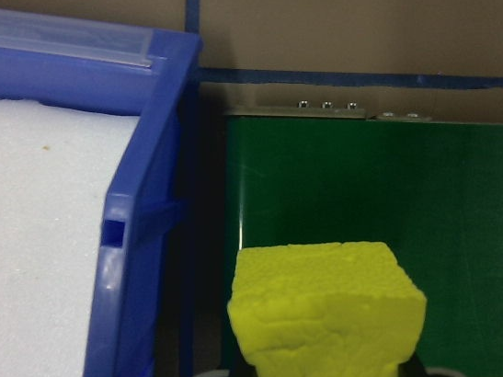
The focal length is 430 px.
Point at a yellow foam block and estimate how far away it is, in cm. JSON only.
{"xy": [326, 315], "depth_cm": 12.7}
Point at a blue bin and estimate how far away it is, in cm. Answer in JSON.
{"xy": [116, 69], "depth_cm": 23.4}
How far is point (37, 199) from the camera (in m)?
0.271
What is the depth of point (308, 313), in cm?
12.6
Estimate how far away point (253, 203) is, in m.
0.239
